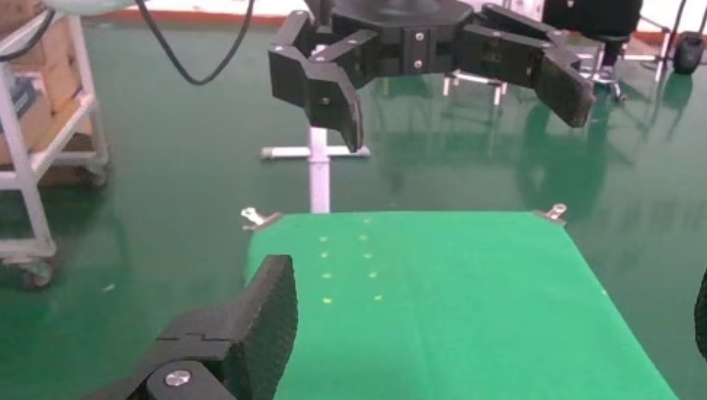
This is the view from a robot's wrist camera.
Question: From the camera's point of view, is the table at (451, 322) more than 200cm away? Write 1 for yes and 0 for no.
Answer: 0

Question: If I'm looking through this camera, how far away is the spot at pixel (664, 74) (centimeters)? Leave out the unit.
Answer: 431.9

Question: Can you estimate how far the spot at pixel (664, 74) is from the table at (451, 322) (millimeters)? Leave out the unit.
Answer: 4101

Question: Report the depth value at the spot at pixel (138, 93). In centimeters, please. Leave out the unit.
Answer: 377.4

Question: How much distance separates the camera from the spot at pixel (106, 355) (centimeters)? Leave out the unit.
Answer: 187.2

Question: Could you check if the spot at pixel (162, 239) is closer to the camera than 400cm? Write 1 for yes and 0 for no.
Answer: 1

